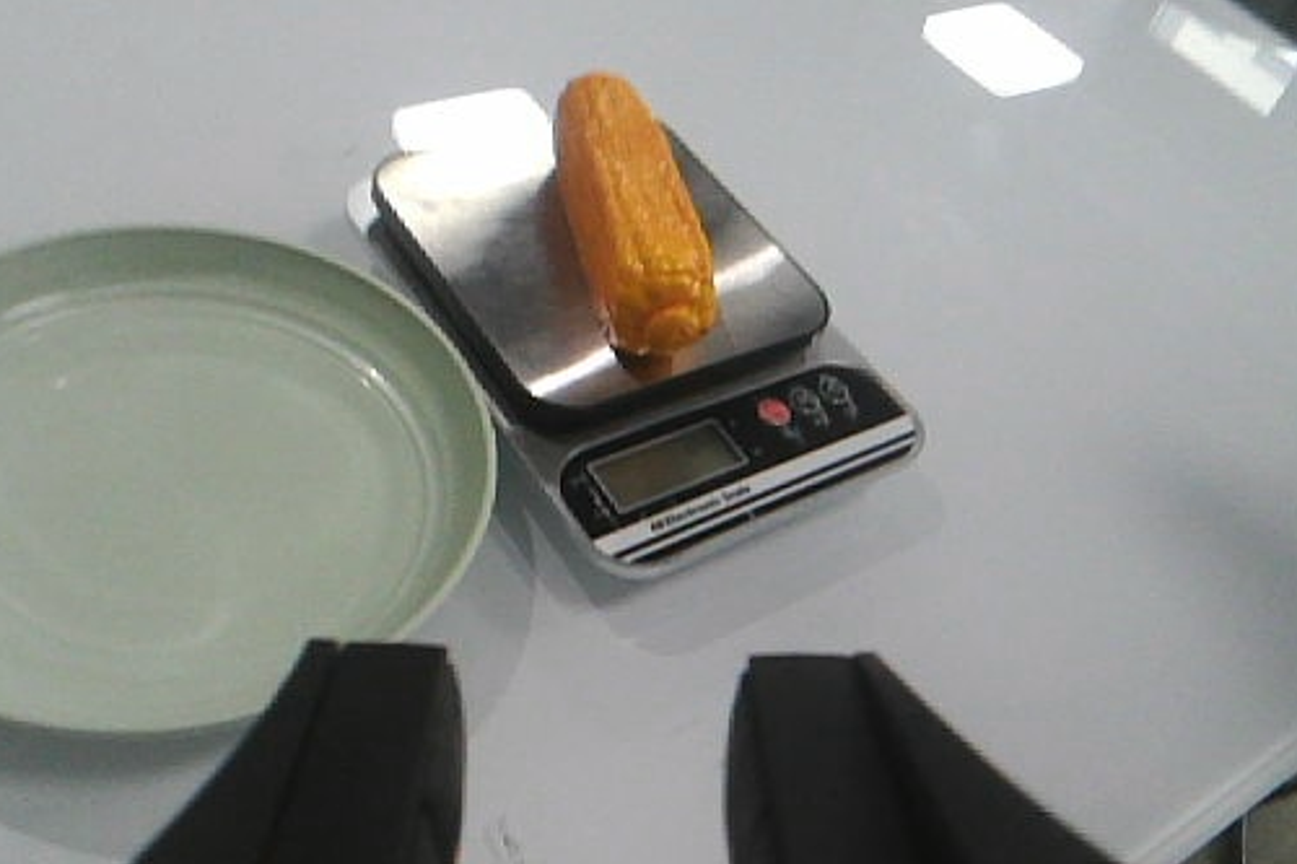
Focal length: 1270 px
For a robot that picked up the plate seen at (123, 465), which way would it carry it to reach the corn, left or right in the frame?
right
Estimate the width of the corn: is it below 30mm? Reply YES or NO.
NO
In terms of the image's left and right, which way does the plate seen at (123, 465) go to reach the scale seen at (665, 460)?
right
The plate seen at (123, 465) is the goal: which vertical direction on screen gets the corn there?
down
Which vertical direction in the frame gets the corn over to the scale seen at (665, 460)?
down
